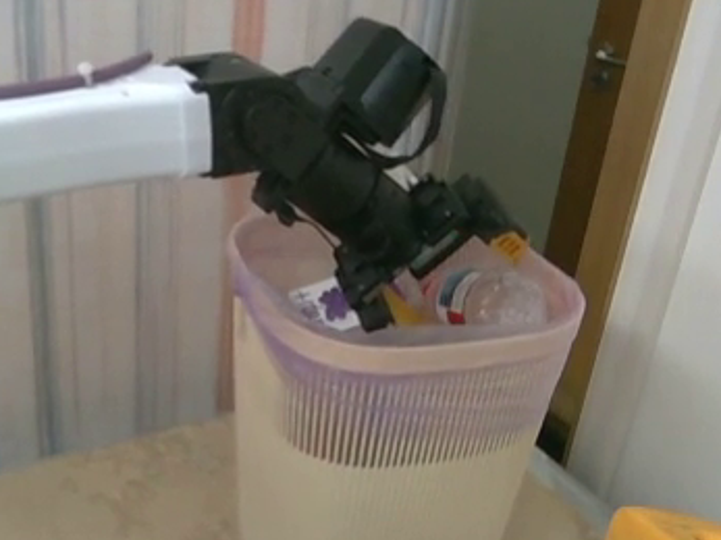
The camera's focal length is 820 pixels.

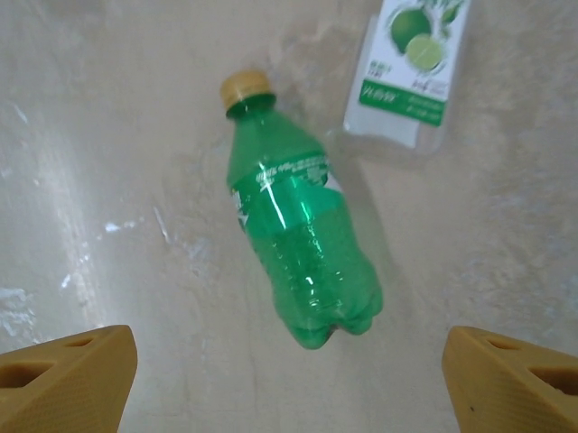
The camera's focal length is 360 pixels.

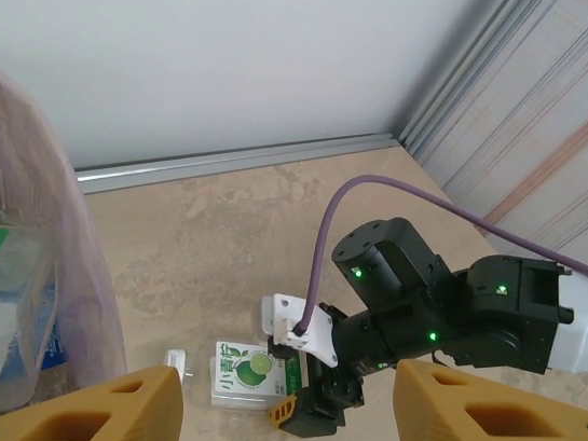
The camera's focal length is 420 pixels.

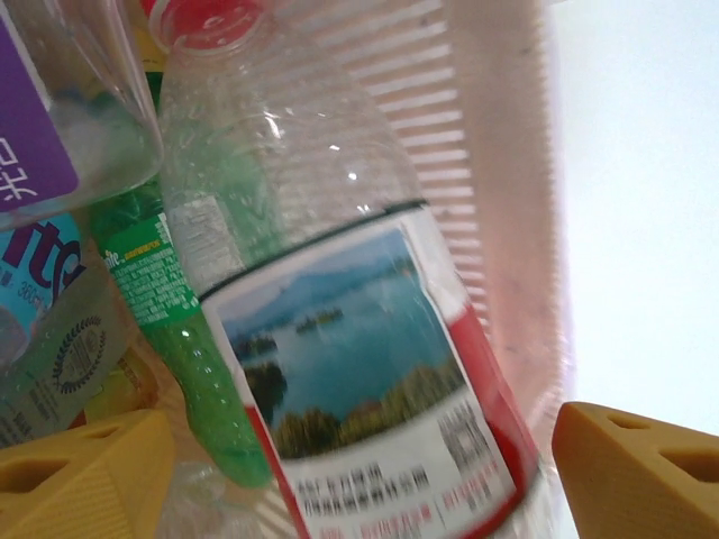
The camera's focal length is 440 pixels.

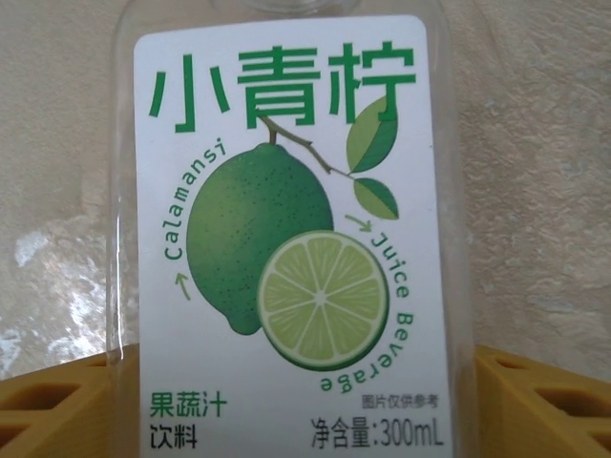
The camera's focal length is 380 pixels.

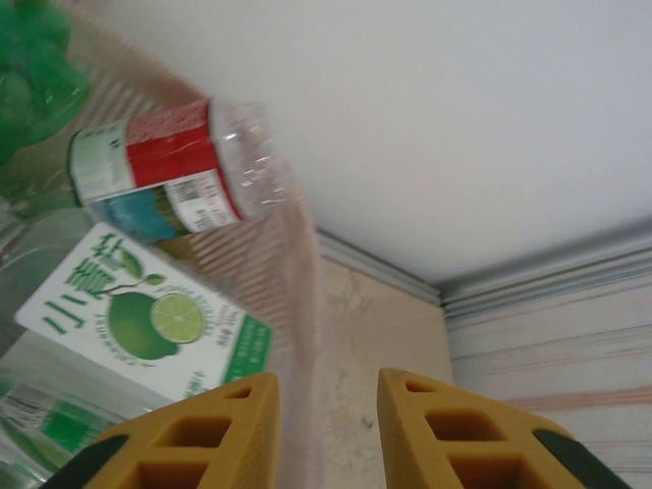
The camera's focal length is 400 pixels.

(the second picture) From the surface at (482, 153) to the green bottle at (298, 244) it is 16 cm.
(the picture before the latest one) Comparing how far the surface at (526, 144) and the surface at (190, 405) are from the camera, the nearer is the surface at (190, 405).
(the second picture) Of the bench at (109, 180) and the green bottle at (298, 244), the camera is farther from the bench.
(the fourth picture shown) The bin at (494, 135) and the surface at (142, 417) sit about 10 cm from each other.
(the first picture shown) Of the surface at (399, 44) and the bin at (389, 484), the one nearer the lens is the surface at (399, 44).
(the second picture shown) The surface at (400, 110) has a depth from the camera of 21 cm.
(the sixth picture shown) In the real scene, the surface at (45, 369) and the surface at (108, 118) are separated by 13 cm, point to point.
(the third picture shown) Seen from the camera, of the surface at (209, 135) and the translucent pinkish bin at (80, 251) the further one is the surface at (209, 135).
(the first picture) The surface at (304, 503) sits 61 cm from the camera.
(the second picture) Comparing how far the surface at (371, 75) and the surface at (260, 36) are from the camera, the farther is the surface at (260, 36).
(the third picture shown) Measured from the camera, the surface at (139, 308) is 46 cm away.
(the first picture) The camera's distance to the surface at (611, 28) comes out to 223 cm.
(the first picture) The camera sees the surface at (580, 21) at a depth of 249 cm.
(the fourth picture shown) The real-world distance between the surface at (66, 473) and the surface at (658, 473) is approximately 9 cm.
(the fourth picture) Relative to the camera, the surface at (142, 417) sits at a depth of 9 cm.
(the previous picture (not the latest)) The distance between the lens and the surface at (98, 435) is 7 cm.
